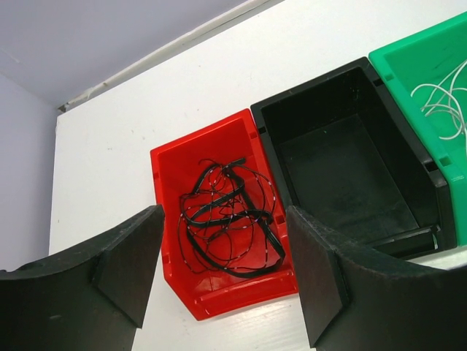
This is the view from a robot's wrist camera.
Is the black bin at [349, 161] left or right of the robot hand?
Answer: Right
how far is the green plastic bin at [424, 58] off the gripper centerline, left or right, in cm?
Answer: 18.4 cm right
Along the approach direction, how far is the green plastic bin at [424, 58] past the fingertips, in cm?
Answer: Roughly 17.4 cm
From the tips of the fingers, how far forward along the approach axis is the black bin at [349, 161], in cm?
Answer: Roughly 12.6 cm
